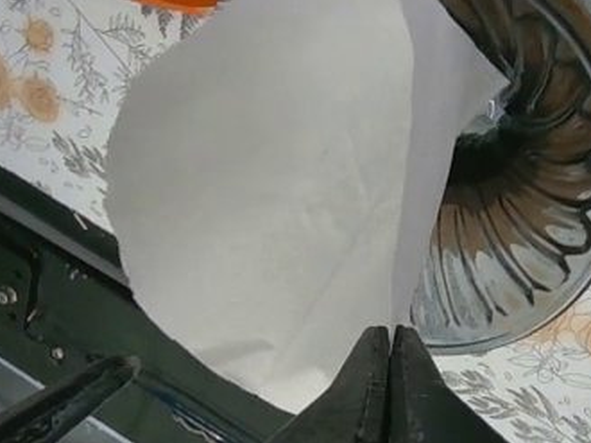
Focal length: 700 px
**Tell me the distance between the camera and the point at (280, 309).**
16.9 centimeters

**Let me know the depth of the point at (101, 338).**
51.1 centimeters

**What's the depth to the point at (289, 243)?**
15.8 centimeters

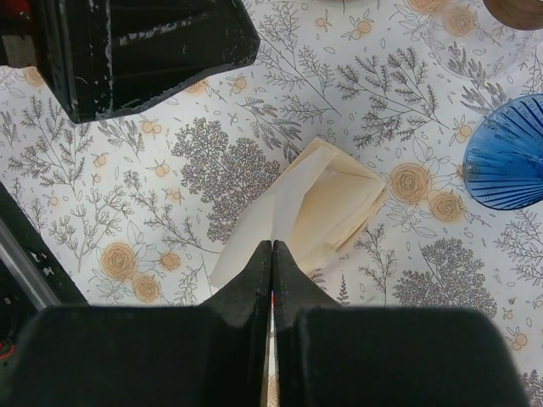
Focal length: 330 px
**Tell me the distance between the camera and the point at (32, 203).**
35.5 centimeters

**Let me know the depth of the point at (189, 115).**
33.7 centimeters

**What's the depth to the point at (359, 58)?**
32.0 centimeters

